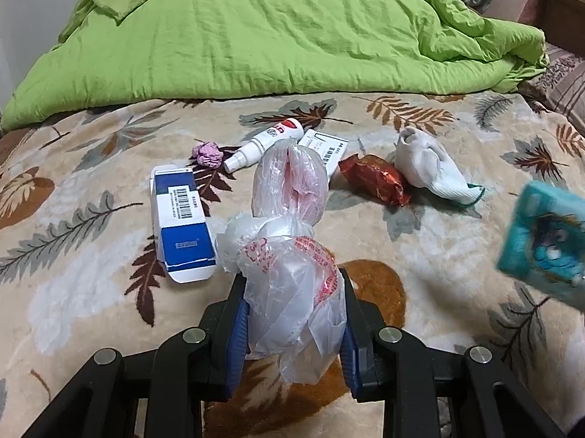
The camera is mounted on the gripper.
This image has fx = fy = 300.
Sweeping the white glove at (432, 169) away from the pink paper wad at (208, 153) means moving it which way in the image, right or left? right
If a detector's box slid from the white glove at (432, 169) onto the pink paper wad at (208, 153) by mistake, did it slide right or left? left
